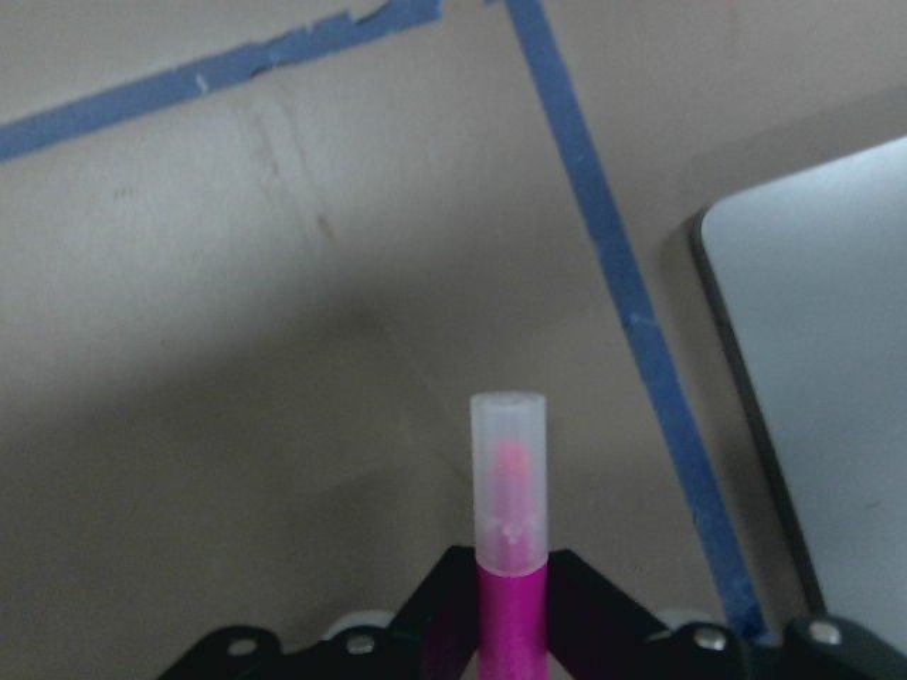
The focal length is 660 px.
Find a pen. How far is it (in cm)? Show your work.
Location: (508, 418)
Edges: (476, 536), (545, 535)
Apparent size = √((545 − 476)² + (536 − 535)²) = 69 px
Real size ≈ 1.4 cm
Distance = focal length × real size ÷ apparent size = 660 × 1.4 ÷ 69 = 13.4 cm
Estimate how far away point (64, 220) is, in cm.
17.7
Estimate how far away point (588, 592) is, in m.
0.120
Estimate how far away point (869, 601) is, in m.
0.184
